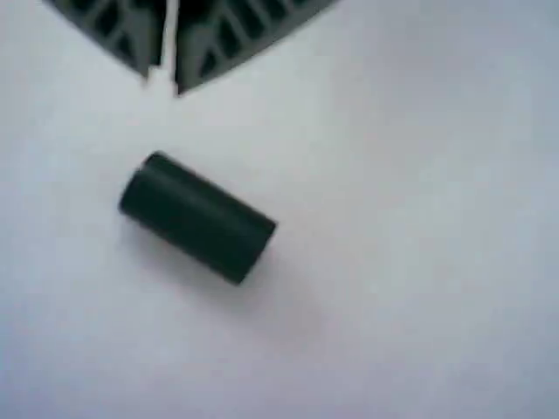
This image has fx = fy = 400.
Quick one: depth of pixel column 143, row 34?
About 7.3 centimetres
